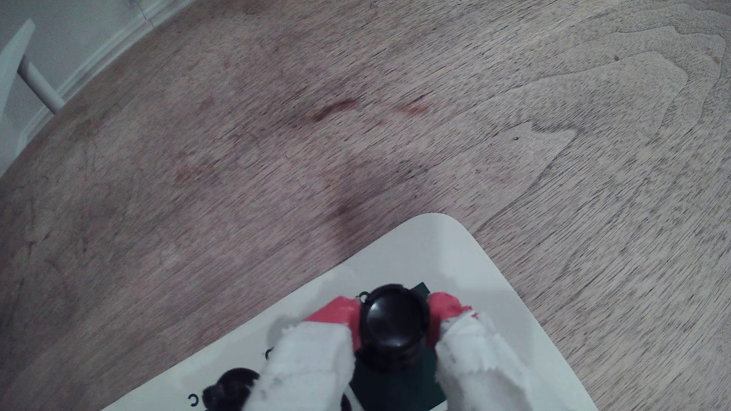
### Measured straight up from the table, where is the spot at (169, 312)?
It's 0.000 metres up.

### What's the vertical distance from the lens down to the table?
It's 0.146 metres up.

